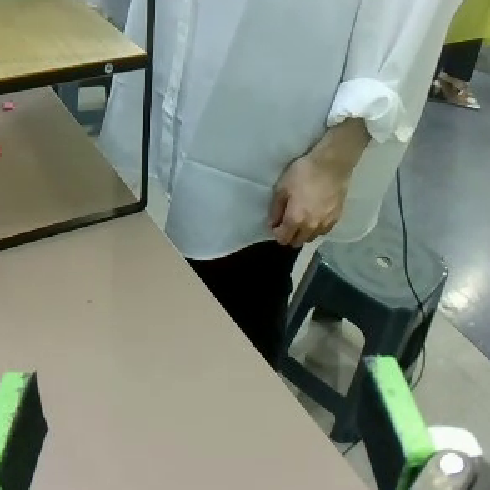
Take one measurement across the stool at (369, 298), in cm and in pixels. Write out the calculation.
Physical size ≈ 44.4 cm
Edge pixels: (318, 402), (401, 235)
Size in pixels = √((401 - 318)² + (402 - 235)²) = 186 px
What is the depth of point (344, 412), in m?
1.31
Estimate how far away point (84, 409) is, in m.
0.40
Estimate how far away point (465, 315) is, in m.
1.71
